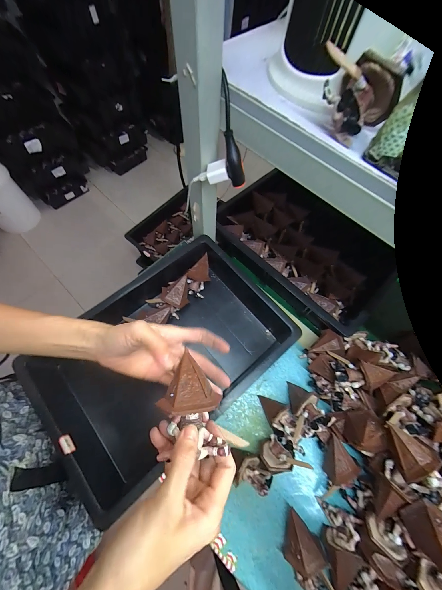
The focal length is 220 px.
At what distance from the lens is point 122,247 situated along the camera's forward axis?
164.4cm

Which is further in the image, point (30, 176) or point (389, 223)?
point (30, 176)

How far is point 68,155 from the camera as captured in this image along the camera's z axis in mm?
1323

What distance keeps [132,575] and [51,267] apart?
70.01 inches

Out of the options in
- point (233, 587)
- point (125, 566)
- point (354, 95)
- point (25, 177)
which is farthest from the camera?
point (25, 177)

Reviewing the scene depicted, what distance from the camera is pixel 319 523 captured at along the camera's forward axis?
1.287 ft

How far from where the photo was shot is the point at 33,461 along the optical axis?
0.327 metres

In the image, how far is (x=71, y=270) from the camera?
61.27 inches

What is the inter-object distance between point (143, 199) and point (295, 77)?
1.607m

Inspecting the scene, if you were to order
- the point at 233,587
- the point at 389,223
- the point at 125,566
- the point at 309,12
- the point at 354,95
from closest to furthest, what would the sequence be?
the point at 125,566 → the point at 354,95 → the point at 309,12 → the point at 233,587 → the point at 389,223

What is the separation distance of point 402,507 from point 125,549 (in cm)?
40.1

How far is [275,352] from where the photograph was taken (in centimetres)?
42.3

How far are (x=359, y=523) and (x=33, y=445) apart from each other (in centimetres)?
53.5

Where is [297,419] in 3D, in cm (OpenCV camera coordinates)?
(14.6, 23.9, 42.3)

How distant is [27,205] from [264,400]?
168.9cm

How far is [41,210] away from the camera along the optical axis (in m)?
1.419

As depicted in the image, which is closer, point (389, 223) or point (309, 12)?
point (309, 12)

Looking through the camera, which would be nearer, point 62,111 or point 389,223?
point 389,223

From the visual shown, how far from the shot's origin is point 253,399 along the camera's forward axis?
1.549ft

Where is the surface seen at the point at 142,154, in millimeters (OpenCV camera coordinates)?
(-567, -1019, 1598)

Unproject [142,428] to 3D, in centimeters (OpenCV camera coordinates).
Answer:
(-16.9, 28.8, 47.4)

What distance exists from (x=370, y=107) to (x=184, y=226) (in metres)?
0.852

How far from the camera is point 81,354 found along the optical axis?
263 millimetres
